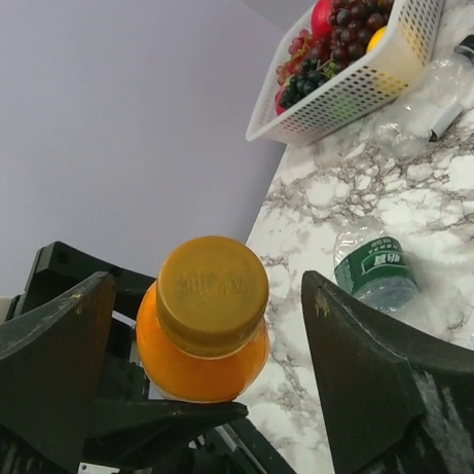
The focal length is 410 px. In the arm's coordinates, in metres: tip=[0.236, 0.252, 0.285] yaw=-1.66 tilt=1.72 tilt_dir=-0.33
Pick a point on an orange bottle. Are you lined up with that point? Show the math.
Orange bottle: pixel (201, 325)
Spot straight below the gripper: (206, 282)
Error right in the image ≈ -0.002 m
Error up in the image ≈ -0.020 m
Image right, in the arm's axes = (cos(yaw), sin(yaw)) = (cos(-1.66), sin(-1.66)) = (-0.089, -0.996)
Image up, in the arm's axes = (-sin(yaw), cos(yaw)) = (0.996, -0.089)
Move = error right × image right + error up × image up = -0.002 × (-0.089, -0.996) + (-0.020) × (0.996, -0.089) = (-0.020, 0.004) m
Goal = tip + move = (0.236, 0.252) + (-0.020, 0.004) = (0.216, 0.256) m
Length of the move = √((-0.020)² + 0.004²) = 0.02040 m
Lined up (within 0.02 m)? 0.02040 ≥ 0.02, so no
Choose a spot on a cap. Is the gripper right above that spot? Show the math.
Cap: pixel (212, 283)
Spot straight below the gripper: (206, 282)
Error right in the image ≈ 0.006 m
Error up in the image ≈ -0.007 m
Image right, in the arm's axes = (cos(yaw), sin(yaw)) = (cos(-1.66), sin(-1.66)) = (-0.089, -0.996)
Image up, in the arm's axes = (-sin(yaw), cos(yaw)) = (0.996, -0.089)
Move = error right × image right + error up × image up = 0.006 × (-0.089, -0.996) + (-0.007) × (0.996, -0.089) = (-0.008, -0.005) m
Goal = tip + move = (0.236, 0.252) + (-0.008, -0.005) = (0.228, 0.247) m
Length of the move = √((-0.008)² + (-0.005)²) = 0.009 m
Lined up (within 0.02 m)? 0.009 < 0.02, so yes
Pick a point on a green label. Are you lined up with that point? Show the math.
Green label: pixel (378, 258)
Spot straight below the gripper: (206, 282)
Error right in the image ≈ -0.035 m (measured in the arm's xy plane; from this camera angle, the point appears right of the landing spot)
Error up in the image ≈ 0.202 m
Image right, in the arm's axes = (cos(yaw), sin(yaw)) = (cos(-1.66), sin(-1.66)) = (-0.089, -0.996)
Image up, in the arm's axes = (-sin(yaw), cos(yaw)) = (0.996, -0.089)
Move = error right × image right + error up × image up = -0.035 × (-0.089, -0.996) + 0.202 × (0.996, -0.089) = (0.204, 0.017) m
Goal = tip + move = (0.236, 0.252) + (0.204, 0.017) = (0.440, 0.269) m
Length of the move = √(0.204² + 0.017²) = 0.205 m
Lined up (within 0.02 m)? 0.205 ≥ 0.02, so no
